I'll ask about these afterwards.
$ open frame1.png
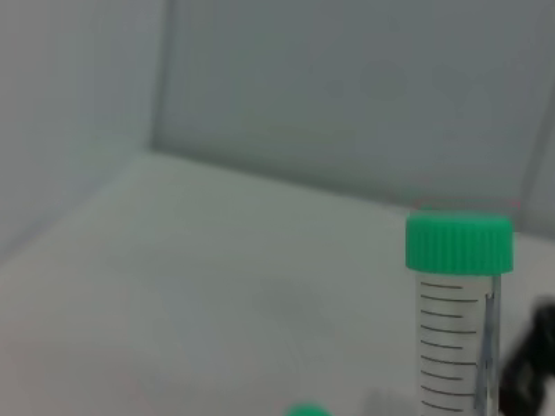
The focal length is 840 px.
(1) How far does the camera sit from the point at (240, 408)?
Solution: 523 millimeters
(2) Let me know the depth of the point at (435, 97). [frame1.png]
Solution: 811 millimeters
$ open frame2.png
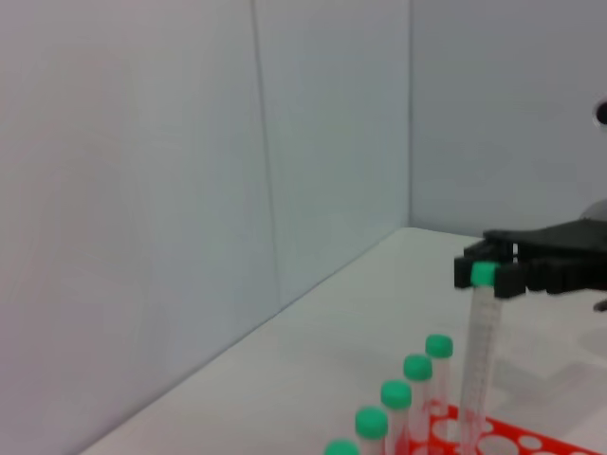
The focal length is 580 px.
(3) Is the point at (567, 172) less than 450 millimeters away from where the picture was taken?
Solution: no
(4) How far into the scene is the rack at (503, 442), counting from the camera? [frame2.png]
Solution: 436 millimeters
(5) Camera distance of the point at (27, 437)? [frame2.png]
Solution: 465 millimeters
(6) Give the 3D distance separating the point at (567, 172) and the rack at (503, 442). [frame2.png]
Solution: 541 millimeters
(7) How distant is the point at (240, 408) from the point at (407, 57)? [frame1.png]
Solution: 411 millimeters
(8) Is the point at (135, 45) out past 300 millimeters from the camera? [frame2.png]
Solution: yes
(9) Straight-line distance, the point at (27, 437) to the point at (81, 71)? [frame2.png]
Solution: 292 millimeters
